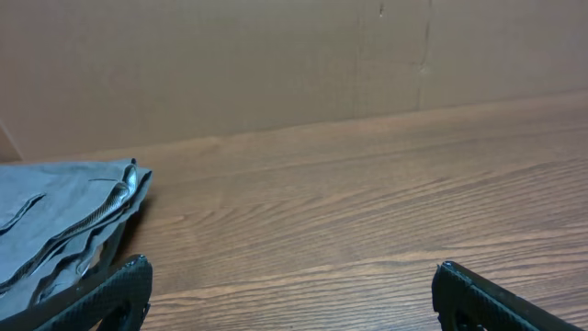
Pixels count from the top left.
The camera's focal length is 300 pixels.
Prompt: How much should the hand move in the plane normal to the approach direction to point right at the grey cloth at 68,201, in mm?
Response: Left by 232 millimeters and down by 94 millimeters.

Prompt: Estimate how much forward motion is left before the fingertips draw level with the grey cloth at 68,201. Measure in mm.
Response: 185 millimeters.

